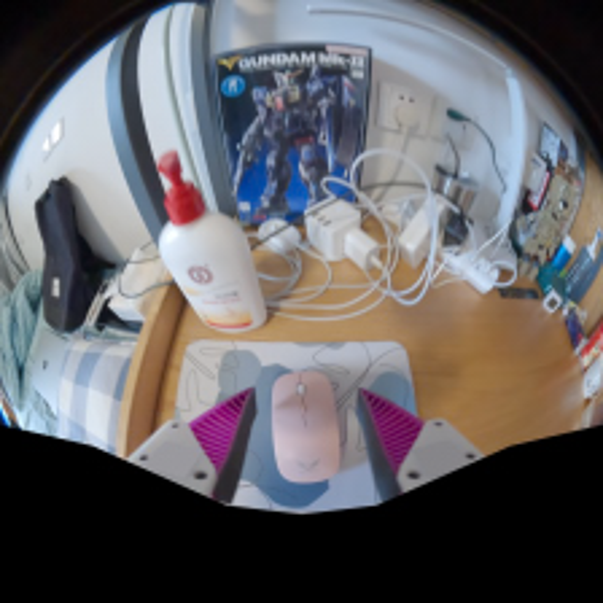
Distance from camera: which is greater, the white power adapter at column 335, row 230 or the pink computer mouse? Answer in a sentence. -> That's the white power adapter.
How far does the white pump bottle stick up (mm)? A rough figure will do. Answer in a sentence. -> It's 202 millimeters tall.
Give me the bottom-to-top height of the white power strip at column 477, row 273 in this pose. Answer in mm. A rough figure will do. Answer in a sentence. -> It stands 44 millimeters high.
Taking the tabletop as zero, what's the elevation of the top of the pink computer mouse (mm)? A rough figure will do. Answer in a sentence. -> It reaches 35 millimeters.
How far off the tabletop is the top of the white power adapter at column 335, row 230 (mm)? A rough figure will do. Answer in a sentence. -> It reaches 63 millimeters.
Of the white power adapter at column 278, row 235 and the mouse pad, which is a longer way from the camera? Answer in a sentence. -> That would be the white power adapter.
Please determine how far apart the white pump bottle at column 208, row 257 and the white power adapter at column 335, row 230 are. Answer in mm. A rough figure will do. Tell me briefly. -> Straight line: 177 millimeters.
